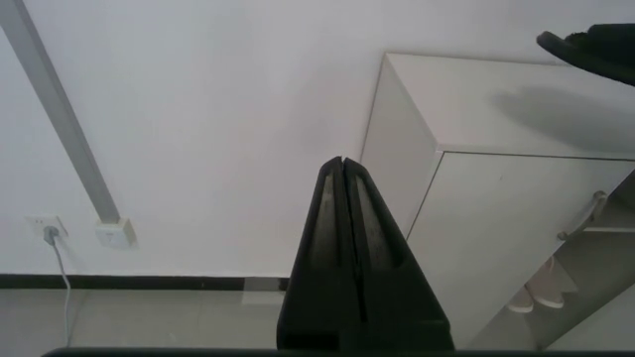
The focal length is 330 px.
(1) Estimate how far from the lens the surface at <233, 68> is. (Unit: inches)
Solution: The surface at <233, 68> appears at a camera distance of 23.0 inches.
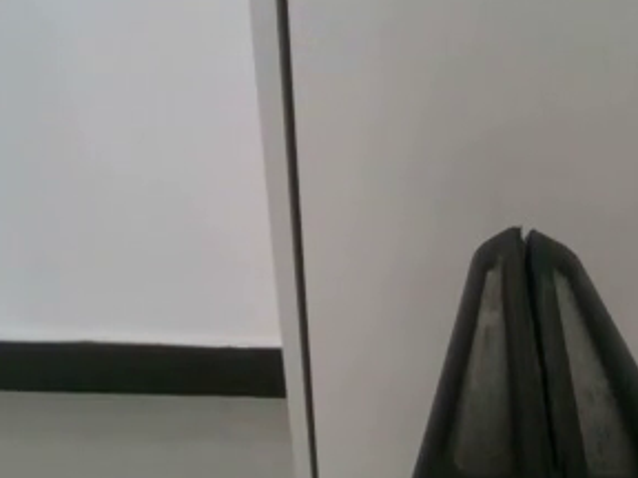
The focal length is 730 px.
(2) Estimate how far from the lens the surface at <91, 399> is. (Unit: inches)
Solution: The surface at <91, 399> appears at a camera distance of 32.7 inches.
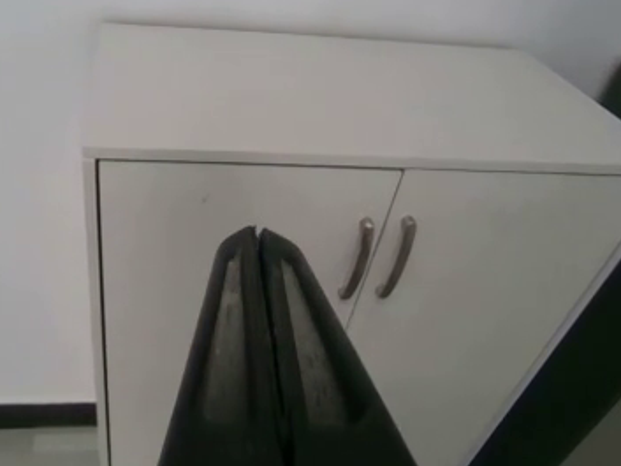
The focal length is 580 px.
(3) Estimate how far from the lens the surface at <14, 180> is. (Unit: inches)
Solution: The surface at <14, 180> appears at a camera distance of 28.8 inches.
